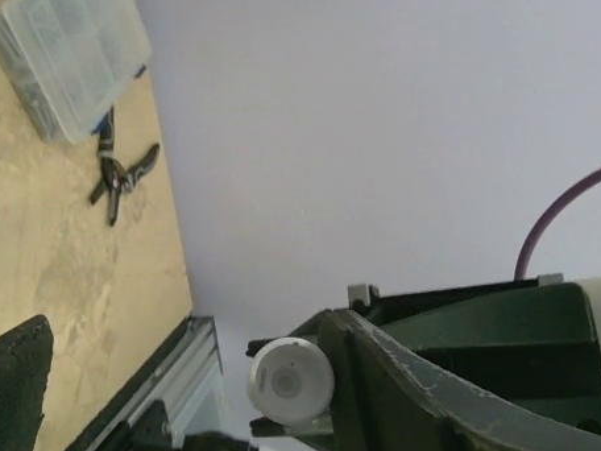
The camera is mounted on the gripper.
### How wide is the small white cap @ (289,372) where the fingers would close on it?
2.0 centimetres

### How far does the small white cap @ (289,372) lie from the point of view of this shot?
13.4 centimetres

